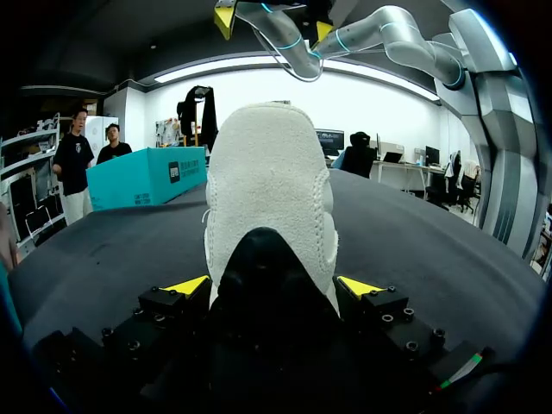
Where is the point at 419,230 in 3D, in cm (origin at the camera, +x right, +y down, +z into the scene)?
(21.3, 2.8, 20.5)

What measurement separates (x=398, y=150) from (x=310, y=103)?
80.48 inches

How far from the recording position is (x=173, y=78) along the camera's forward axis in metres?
2.26

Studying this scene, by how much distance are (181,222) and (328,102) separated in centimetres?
337.0

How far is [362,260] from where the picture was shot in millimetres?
161

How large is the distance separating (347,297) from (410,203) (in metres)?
0.37

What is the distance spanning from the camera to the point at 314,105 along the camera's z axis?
9.136ft

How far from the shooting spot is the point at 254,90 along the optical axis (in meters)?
2.68

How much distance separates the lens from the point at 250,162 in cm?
7.8

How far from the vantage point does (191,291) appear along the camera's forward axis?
79 mm

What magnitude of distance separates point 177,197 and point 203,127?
213.6cm

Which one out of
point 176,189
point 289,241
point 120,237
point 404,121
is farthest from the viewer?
point 404,121

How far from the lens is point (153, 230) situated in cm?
24.1

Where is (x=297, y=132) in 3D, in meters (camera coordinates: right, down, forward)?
(0.011, -0.037, 0.079)

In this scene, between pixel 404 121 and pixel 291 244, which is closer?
pixel 291 244

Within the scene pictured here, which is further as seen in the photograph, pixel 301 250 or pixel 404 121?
pixel 404 121

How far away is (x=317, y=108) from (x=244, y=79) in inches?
55.87

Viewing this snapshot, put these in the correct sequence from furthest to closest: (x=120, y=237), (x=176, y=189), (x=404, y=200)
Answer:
(x=176, y=189), (x=404, y=200), (x=120, y=237)

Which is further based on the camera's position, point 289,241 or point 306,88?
point 306,88

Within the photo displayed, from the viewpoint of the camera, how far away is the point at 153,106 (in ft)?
8.70

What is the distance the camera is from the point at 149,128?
9.141ft

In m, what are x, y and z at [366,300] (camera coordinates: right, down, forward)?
(0.040, 0.039, 0.066)

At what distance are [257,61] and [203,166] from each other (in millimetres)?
2832
